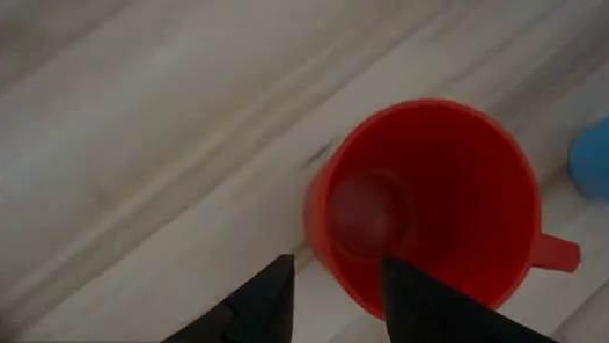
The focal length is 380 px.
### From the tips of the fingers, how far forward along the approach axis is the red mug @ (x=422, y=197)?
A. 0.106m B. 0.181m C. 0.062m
A.

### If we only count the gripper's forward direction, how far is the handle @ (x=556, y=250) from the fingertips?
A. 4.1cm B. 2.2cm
A.

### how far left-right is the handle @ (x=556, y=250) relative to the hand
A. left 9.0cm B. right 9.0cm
B.

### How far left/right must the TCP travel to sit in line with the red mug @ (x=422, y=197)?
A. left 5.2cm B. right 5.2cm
B.

